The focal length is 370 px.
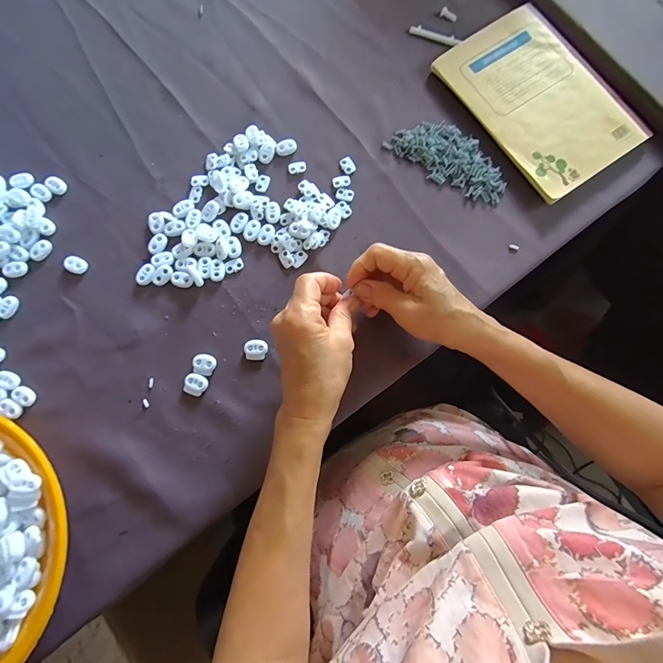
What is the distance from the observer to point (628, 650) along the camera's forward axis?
14.8 cm

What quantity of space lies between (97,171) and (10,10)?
0.243m

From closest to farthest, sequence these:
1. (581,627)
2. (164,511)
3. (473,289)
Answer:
(581,627), (164,511), (473,289)

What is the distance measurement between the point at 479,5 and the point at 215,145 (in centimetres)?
36.6

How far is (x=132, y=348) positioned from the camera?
363mm

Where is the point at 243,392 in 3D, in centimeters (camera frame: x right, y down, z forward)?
(-8.5, 5.8, 35.3)

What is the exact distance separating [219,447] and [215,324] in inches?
4.65

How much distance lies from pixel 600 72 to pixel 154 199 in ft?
1.701

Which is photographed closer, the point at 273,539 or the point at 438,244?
the point at 273,539

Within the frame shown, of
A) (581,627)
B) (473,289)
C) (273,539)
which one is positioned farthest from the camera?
(473,289)

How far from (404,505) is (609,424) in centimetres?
18.1

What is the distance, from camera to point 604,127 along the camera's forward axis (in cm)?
39.6

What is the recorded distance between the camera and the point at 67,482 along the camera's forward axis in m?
0.336

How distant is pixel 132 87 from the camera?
42.0 centimetres

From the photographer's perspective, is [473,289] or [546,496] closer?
[546,496]

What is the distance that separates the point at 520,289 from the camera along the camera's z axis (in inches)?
30.03

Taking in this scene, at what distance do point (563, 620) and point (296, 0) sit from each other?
62.2 cm

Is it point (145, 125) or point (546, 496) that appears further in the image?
point (145, 125)

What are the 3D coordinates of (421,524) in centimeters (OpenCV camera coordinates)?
(6.3, 13.5, 25.7)

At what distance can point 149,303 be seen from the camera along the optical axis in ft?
1.219

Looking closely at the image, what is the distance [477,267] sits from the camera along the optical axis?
38.0 centimetres

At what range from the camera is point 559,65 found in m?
0.412

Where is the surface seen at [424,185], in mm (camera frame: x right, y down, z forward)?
(101, -158, 397)
